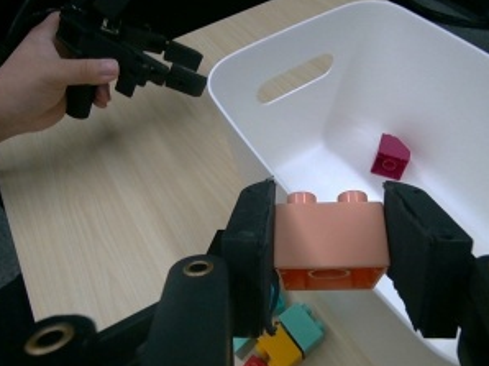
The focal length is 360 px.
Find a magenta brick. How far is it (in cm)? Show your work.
Position in the image: (391, 156)
Edges: (377, 152), (407, 161)
Size in pixels = √((407 − 377)² + (161 − 152)²) = 31 px
Real size ≈ 3.0 cm
Distance from the camera = focal length × real size / size in pixels = 360 × 3.0 / 31 = 34.8 cm
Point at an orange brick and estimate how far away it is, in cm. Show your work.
Position in the image: (330, 242)
Edges: (331, 202), (331, 289)
Size in pixels = 289 − 202 = 87 px
Real size ≈ 2.6 cm
Distance from the camera = focal length × real size / size in pixels = 360 × 2.6 / 87 = 10.8 cm
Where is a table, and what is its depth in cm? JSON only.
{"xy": [115, 202], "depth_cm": 37.2}
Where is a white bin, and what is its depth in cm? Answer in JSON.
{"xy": [476, 94], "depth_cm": 27.7}
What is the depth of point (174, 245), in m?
0.342
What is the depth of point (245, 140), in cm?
21.6
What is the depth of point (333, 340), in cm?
28.8
